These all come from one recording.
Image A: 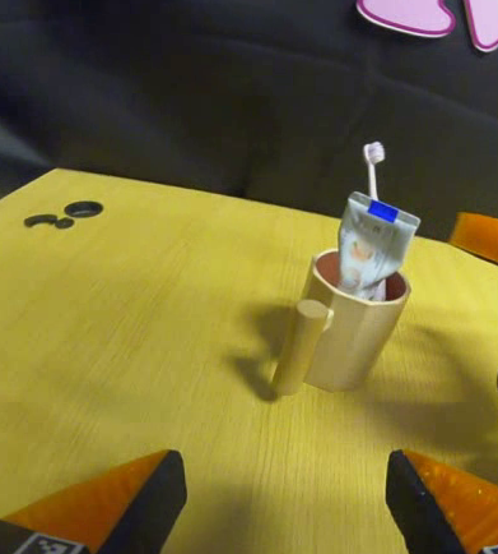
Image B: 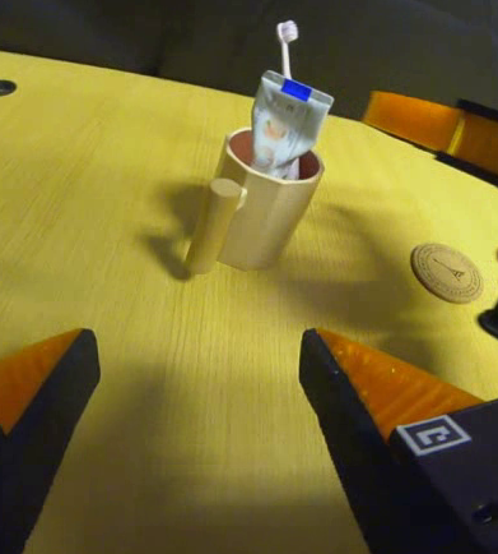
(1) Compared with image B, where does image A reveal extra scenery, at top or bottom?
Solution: top
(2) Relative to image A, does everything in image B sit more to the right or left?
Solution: left
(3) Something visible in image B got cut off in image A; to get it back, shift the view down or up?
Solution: down
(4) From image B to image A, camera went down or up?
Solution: up
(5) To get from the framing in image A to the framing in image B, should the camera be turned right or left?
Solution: right
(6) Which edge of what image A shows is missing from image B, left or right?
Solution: left
